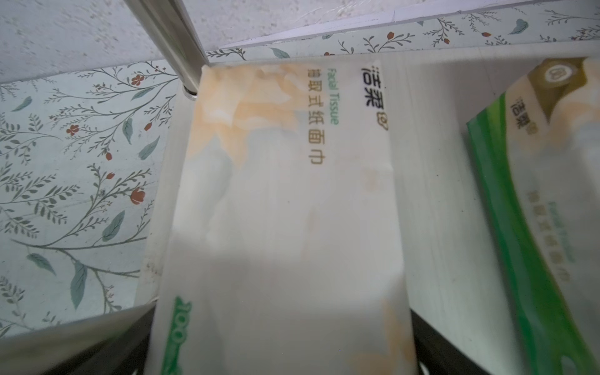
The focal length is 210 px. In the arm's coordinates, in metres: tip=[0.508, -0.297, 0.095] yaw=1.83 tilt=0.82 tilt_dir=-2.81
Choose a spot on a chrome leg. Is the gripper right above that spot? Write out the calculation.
Chrome leg: pixel (172, 42)
Spot straight below the gripper: (293, 287)
Error right in the image ~ -0.069 m
Error up in the image ~ 0.138 m
Image right, in the arm's axes = (cos(yaw), sin(yaw)) = (cos(1.83), sin(1.83)) = (-0.256, 0.967)
Image up, in the arm's axes = (-sin(yaw), cos(yaw)) = (-0.967, -0.256)
Move = error right * image right + error up * image up = -0.069 * (-0.256, 0.967) + 0.138 * (-0.967, -0.256) = (-0.116, -0.102) m
Goal = tip + move = (0.508, -0.297) + (-0.116, -0.102) = (0.392, -0.399) m
Length of the move = sqrt((-0.116)**2 + (-0.102)**2) = 0.154 m
Lined up (within 0.02 m)? 0.154 >= 0.02, so no
